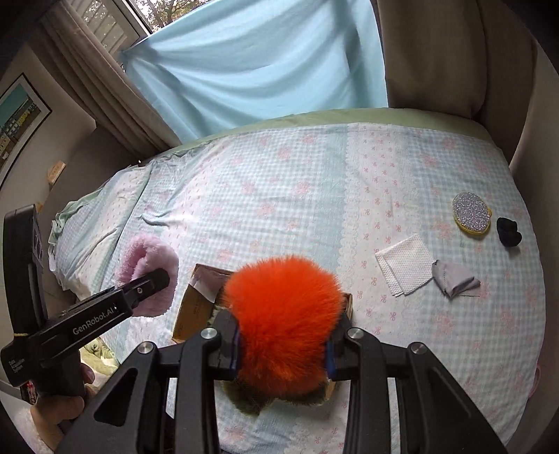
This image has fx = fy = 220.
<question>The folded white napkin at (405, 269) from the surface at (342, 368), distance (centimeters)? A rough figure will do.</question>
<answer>35cm</answer>
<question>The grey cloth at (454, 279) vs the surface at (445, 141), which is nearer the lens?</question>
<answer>the grey cloth at (454, 279)</answer>
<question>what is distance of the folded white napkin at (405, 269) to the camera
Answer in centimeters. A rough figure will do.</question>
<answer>34cm</answer>
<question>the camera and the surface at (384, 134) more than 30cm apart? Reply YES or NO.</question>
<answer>YES</answer>
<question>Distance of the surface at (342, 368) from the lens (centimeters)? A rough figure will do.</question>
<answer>6cm</answer>
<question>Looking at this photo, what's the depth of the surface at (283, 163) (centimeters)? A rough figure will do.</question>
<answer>58cm</answer>
